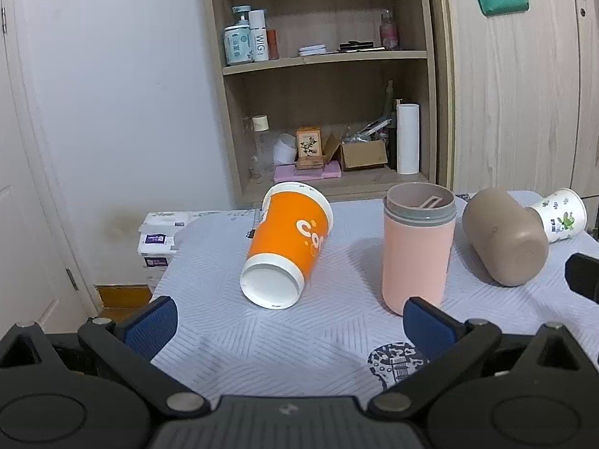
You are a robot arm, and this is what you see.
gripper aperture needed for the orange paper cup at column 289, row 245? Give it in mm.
About 70 mm.

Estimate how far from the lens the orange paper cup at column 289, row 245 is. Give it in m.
About 0.341 m.

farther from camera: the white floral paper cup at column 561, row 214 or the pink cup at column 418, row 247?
The white floral paper cup.

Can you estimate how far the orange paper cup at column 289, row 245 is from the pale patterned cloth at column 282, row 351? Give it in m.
About 0.102 m.

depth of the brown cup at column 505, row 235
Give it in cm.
About 30.2 cm.

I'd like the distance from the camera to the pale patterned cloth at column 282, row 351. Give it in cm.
About 29.2 cm.

